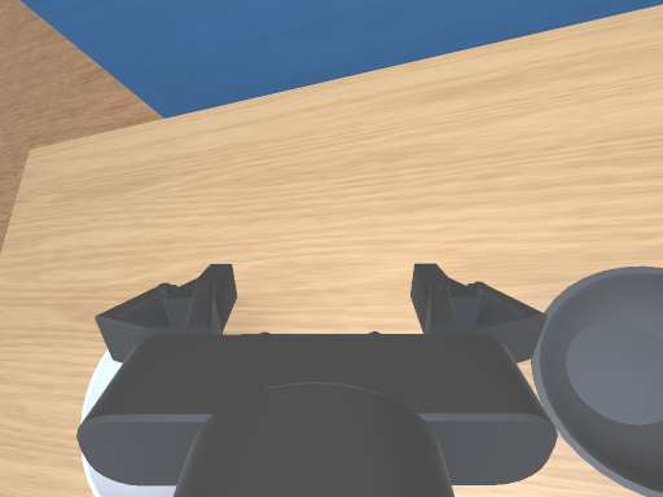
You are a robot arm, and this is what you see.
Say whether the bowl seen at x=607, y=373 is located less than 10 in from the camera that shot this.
Yes.
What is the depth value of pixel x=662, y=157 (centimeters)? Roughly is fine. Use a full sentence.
The distance between the lens and pixel x=662, y=157 is 19 cm.
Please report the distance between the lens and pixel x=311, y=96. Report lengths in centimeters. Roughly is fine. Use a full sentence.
Looking through the camera, pixel x=311, y=96 is about 27 cm away.
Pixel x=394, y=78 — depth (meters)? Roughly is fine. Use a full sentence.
Seen from the camera, pixel x=394, y=78 lies at a depth of 0.25 m.
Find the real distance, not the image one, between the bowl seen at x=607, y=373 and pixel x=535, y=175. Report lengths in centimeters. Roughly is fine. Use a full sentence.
The vector from the bowl seen at x=607, y=373 to pixel x=535, y=175 has a length of 11 cm.
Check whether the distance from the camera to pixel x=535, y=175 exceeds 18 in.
No.
